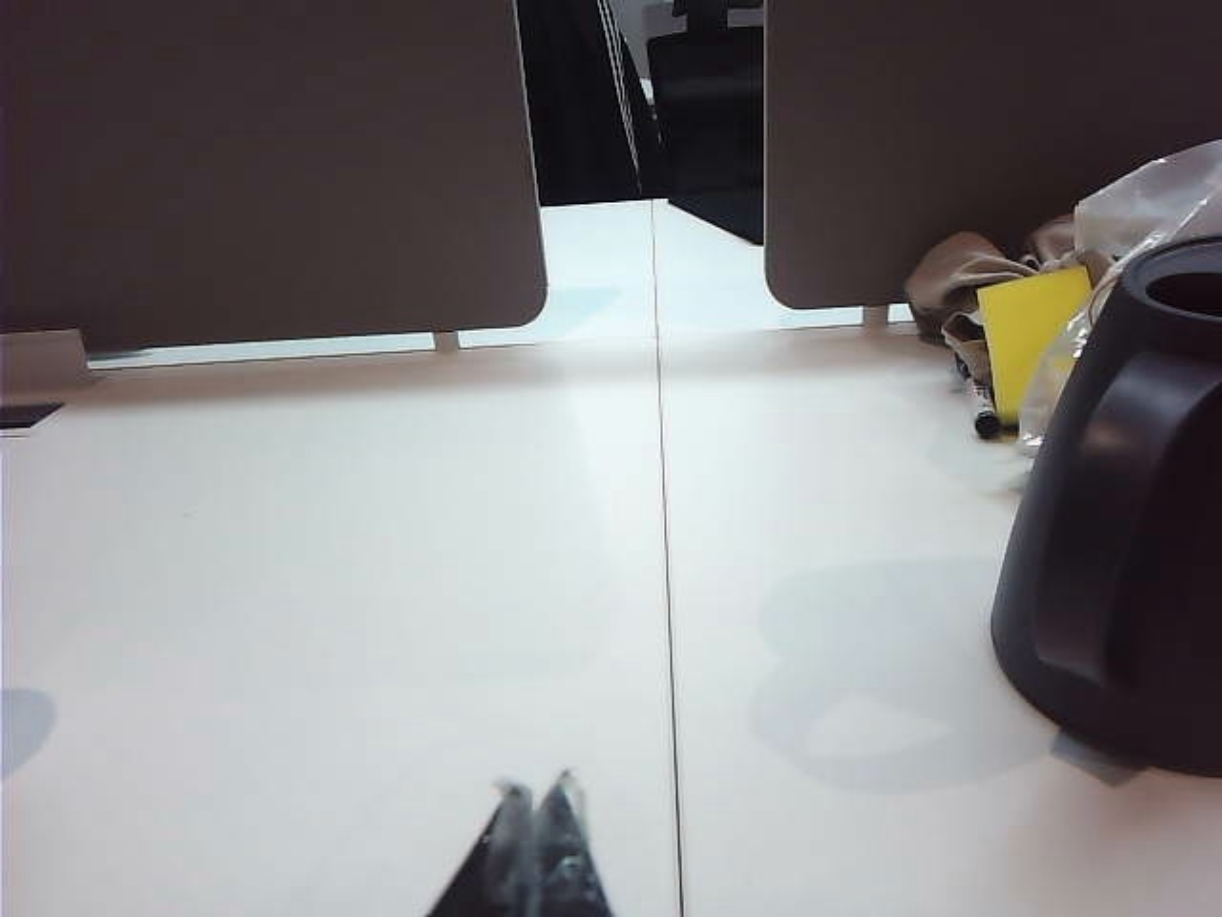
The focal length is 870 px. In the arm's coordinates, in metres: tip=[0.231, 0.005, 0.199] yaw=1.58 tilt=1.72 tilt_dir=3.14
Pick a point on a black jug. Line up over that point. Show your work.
Black jug: at (1127, 554)
Where the gripper would land: below the picture
Gap right in the picture ≈ 0.162 m
Gap up in the picture ≈ 0.174 m
Picture right, in the arm's axes = (cos(yaw), sin(yaw)) = (cos(1.58), sin(1.58)) = (-0.009, 1.000)
Picture up, in the arm's axes = (-sin(yaw), cos(yaw)) = (-1.000, -0.009)
Move = gap right × picture right + gap up × picture up = 0.162 × (-0.009, 1.000) + 0.174 × (-1.000, -0.009) = (-0.175, 0.160) m
Goal = tip + move = (0.231, 0.005) + (-0.175, 0.160) = (0.056, 0.165) m
Length of the move = √((-0.175)² + 0.160²) = 0.237 m
Lined up to begin with (within 0.02 m)? 0.237 ≥ 0.02, so no
